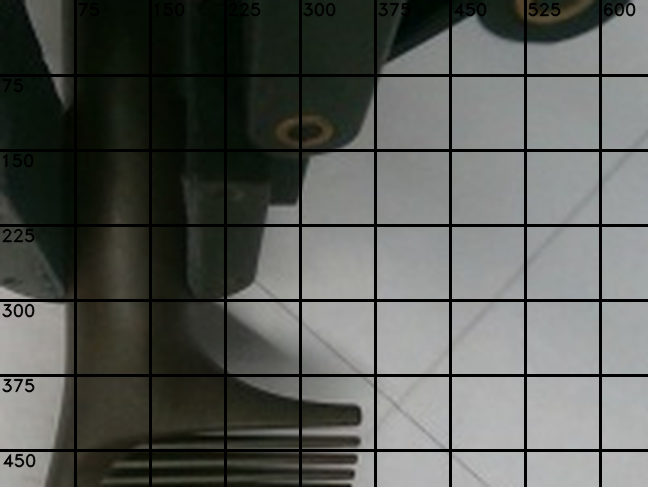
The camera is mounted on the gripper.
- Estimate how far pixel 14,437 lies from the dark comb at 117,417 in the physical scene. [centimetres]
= 4.6
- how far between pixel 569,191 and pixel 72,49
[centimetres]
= 9.4
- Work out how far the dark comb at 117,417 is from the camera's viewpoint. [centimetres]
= 8.4
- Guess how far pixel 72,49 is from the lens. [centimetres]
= 8.3
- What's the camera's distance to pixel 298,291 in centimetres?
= 12.8
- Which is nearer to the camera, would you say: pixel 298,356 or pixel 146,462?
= pixel 146,462
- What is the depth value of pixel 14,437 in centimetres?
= 11.7
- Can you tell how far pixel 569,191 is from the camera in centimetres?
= 13.8
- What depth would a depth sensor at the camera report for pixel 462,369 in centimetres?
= 13.7
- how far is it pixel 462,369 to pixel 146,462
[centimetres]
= 7.0
